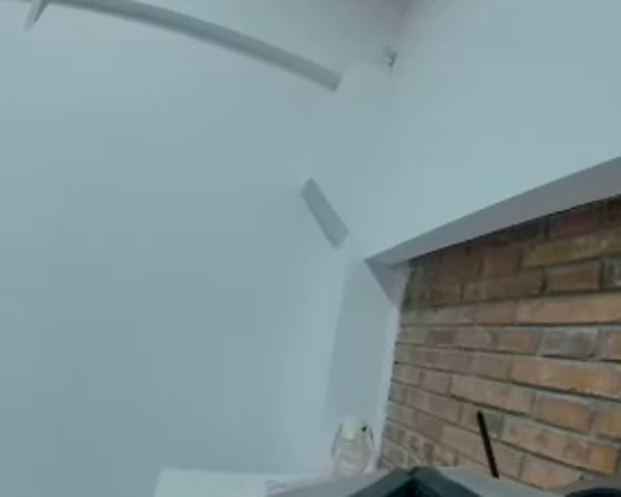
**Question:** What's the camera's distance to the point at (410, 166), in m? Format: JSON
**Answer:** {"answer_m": 0.893}

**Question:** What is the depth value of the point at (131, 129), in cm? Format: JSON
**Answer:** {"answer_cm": 107.9}

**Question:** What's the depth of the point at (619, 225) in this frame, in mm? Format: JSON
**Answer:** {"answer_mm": 386}

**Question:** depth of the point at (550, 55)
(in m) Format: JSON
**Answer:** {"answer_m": 0.473}

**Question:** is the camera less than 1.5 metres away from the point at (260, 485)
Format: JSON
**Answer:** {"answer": true}

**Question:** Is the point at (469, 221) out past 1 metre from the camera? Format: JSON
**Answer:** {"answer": false}

